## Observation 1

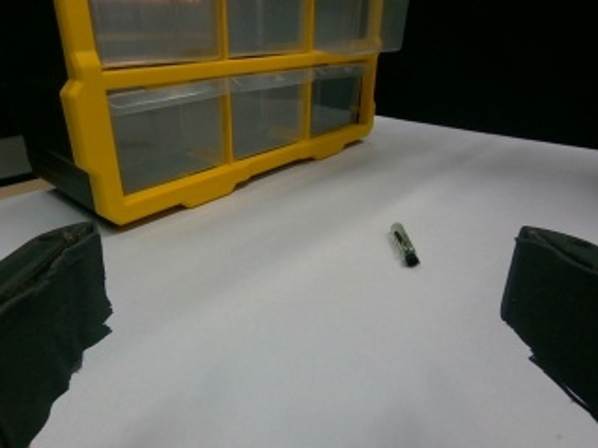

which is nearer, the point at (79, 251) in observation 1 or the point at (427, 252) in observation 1 Pretty sure it's the point at (79, 251) in observation 1.
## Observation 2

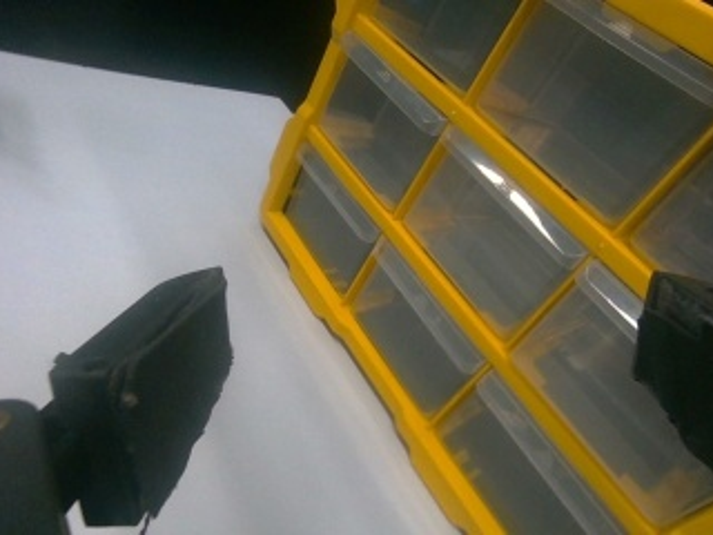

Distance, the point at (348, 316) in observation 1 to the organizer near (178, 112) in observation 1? Around 21.7 centimetres.
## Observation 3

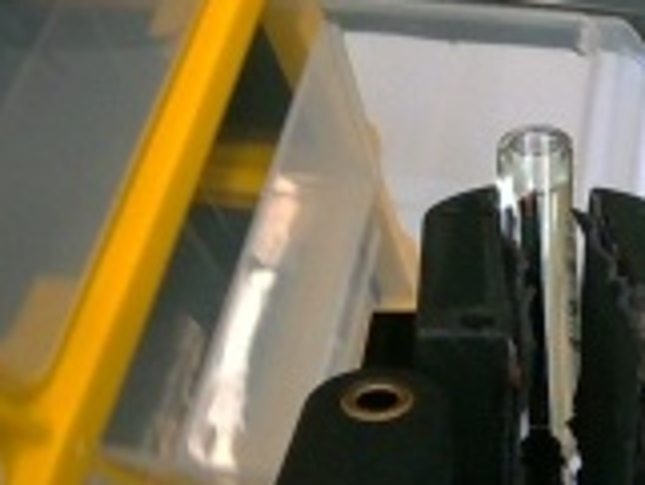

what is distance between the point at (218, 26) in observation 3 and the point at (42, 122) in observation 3 The distance is about 5.7 centimetres.
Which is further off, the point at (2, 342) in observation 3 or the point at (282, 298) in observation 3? It's the point at (282, 298) in observation 3.
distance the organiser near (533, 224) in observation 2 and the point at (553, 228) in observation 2 1.1 centimetres or so.
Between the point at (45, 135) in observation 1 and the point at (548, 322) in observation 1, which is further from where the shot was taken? The more distant is the point at (45, 135) in observation 1.
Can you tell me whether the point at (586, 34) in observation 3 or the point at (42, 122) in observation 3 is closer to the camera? Closer: the point at (42, 122) in observation 3
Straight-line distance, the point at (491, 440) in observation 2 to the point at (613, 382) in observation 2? Around 9.6 centimetres, point to point.
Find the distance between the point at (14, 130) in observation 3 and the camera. About 15.3 centimetres from the camera.
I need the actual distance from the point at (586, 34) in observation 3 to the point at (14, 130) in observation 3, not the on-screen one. Approximately 12.5 centimetres.
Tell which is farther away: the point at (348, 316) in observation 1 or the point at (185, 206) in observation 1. I think the point at (185, 206) in observation 1.
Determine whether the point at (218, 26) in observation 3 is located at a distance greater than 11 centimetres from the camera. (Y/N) Y
